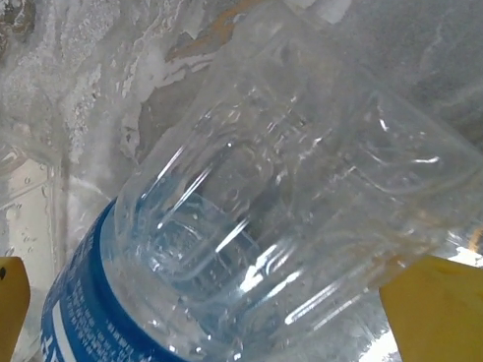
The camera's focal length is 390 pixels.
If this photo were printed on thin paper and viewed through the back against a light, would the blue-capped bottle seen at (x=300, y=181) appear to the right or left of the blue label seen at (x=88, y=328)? Left
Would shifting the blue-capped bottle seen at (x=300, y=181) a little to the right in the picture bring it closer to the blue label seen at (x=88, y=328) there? No
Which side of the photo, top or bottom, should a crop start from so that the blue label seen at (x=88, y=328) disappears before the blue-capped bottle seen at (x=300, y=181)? Bottom
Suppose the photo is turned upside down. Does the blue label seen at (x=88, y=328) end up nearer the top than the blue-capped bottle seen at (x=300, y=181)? Yes
